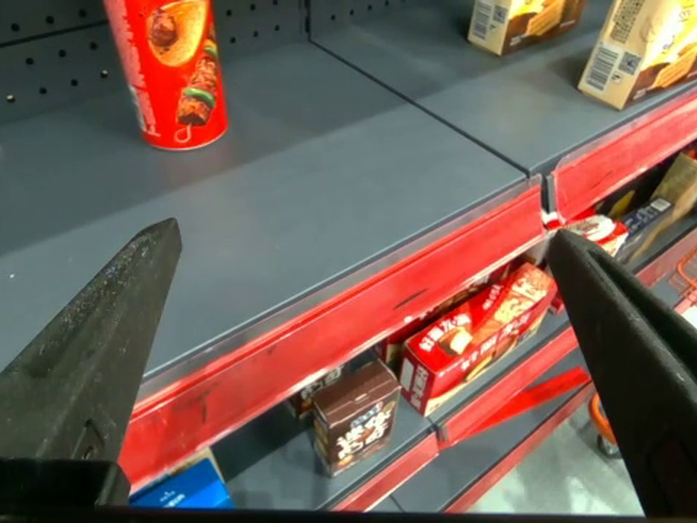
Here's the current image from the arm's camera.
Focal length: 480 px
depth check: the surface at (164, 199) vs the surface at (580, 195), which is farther The surface at (580, 195) is the farther one.
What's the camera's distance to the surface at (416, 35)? About 493mm.
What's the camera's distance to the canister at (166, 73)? Estimated at 299mm.
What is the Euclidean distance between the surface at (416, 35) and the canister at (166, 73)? Best guess: 289mm.
